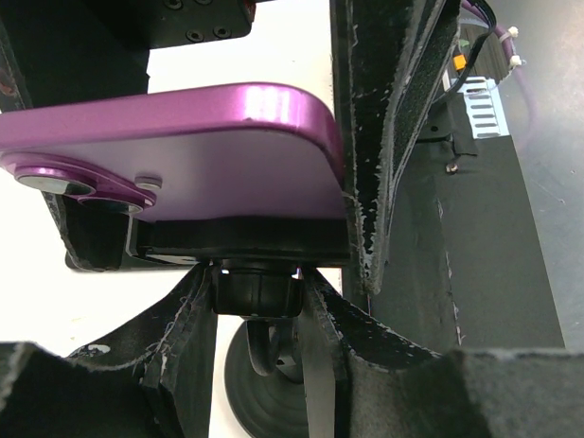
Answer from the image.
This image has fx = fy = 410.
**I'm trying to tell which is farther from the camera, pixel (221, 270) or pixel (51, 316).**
pixel (51, 316)

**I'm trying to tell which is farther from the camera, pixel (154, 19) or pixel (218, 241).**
pixel (154, 19)

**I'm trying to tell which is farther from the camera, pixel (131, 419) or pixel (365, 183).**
pixel (365, 183)

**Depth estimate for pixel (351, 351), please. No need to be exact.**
7 centimetres

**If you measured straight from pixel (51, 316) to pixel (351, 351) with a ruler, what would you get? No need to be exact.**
37 centimetres

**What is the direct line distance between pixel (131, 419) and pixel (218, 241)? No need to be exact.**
5 centimetres

